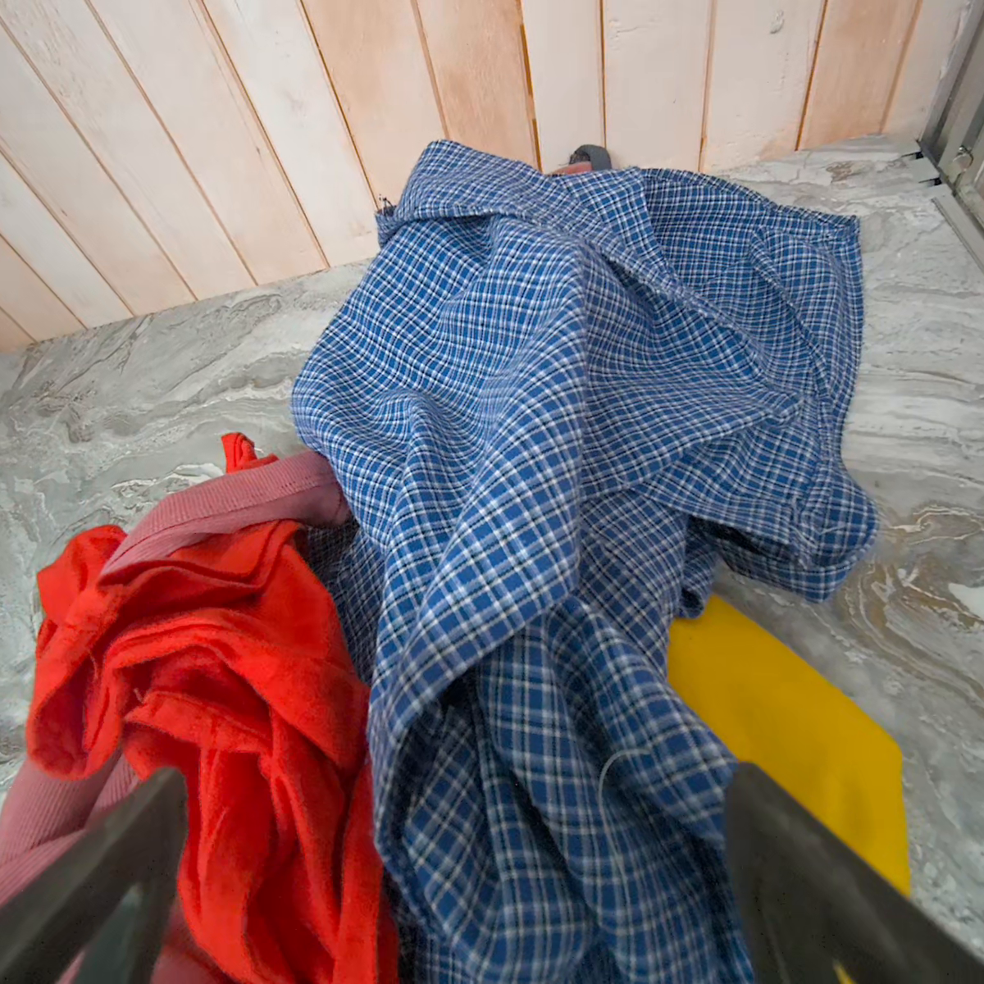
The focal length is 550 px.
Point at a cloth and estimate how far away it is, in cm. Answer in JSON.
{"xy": [580, 374], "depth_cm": 16.9}
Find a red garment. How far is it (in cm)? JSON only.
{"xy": [192, 658], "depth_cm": 16.7}
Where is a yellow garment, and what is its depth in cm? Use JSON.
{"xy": [777, 712], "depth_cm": 17.9}
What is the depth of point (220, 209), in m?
0.474
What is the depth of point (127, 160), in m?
0.446
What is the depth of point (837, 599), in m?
0.239
